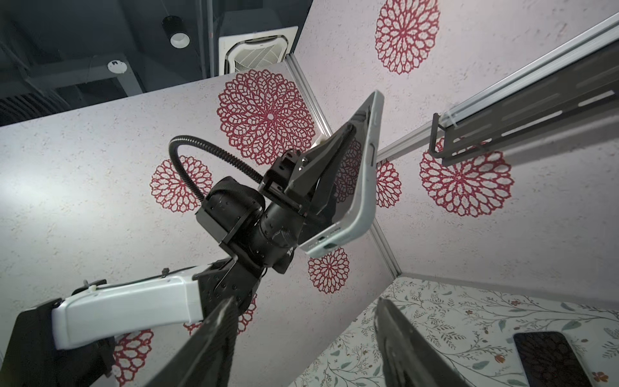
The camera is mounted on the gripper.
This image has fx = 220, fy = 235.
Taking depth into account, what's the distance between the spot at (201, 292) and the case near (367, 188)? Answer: 0.242m
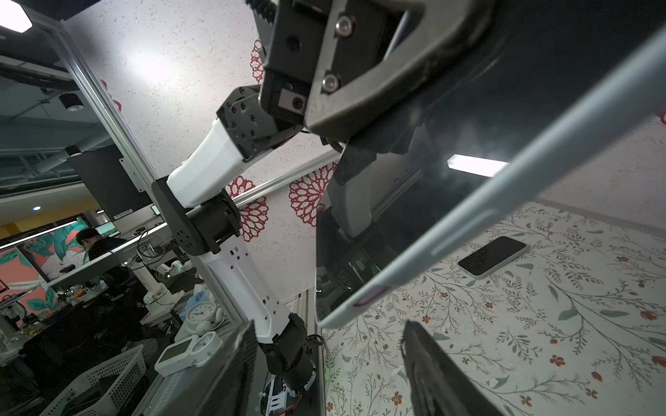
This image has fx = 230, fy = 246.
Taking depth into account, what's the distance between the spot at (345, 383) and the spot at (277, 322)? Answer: 0.182m
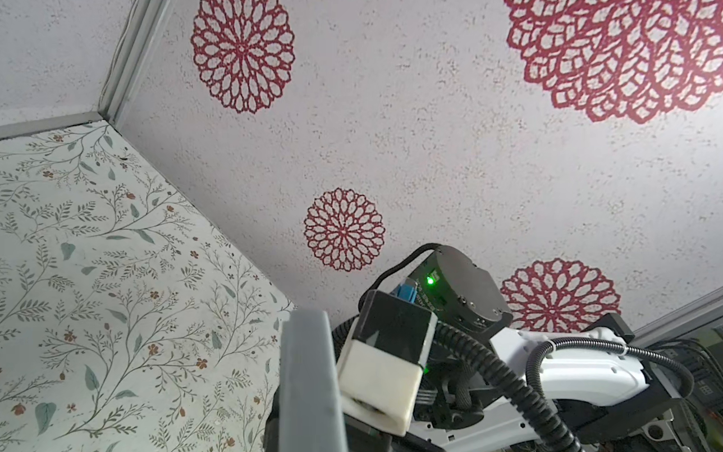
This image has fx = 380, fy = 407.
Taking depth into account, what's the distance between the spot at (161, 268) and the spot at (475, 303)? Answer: 0.539m
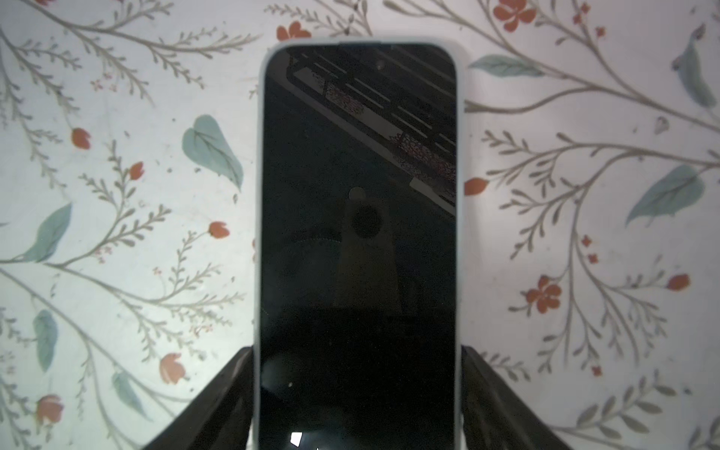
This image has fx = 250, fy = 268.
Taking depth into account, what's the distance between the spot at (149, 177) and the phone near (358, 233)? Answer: 0.091m
